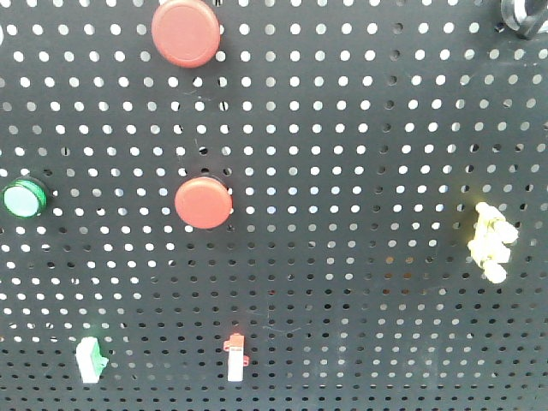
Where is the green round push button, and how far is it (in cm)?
(21, 198), 29.4 cm
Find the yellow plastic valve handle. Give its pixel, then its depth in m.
(489, 248), 0.300 m
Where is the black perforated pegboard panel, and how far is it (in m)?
(356, 145), 0.294 m
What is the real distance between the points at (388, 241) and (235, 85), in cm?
16.5
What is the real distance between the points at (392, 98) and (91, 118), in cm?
20.3
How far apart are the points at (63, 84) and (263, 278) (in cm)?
20.1
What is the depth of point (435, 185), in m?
0.31
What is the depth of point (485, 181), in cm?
30.8
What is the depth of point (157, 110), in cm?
28.1
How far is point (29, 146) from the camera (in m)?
0.29
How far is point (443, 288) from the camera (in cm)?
35.1
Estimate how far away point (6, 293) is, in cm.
34.8
